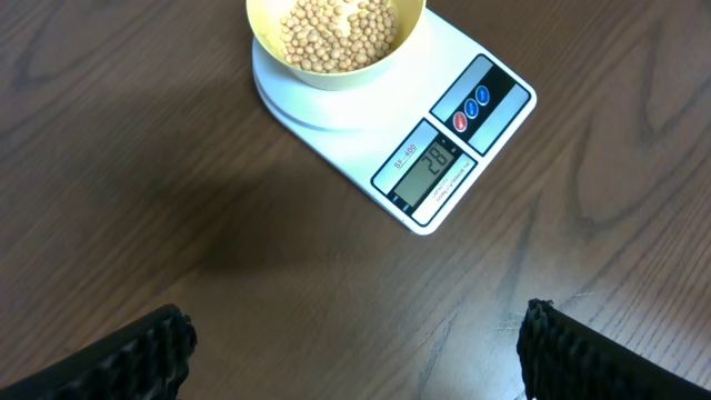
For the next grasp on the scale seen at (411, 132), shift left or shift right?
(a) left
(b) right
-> (b)
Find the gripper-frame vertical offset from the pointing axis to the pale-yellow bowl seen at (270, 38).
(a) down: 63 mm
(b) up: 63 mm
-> (b)
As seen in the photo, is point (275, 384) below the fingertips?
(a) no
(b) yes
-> (b)
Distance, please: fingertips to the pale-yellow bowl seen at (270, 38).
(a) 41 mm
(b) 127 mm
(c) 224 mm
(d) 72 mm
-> (c)
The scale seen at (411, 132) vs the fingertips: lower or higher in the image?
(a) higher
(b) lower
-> (a)
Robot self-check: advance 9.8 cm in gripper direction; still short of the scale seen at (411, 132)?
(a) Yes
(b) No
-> (a)
